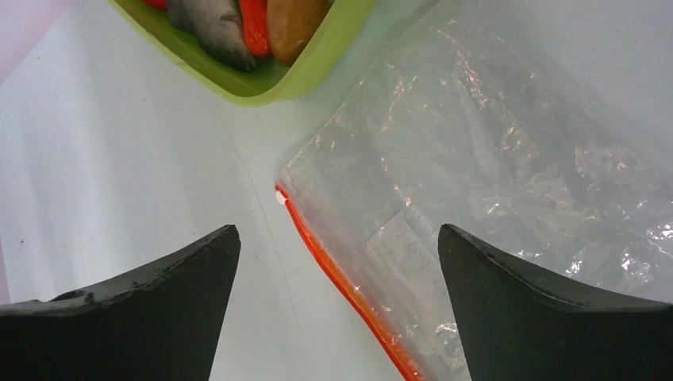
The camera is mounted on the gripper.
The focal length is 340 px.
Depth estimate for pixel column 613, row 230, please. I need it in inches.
9.8 in
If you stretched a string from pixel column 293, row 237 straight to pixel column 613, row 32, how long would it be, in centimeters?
32.7 cm
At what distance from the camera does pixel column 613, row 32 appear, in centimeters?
24.7 cm
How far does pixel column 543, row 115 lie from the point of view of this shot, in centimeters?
26.7 cm
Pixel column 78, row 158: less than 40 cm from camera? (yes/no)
No
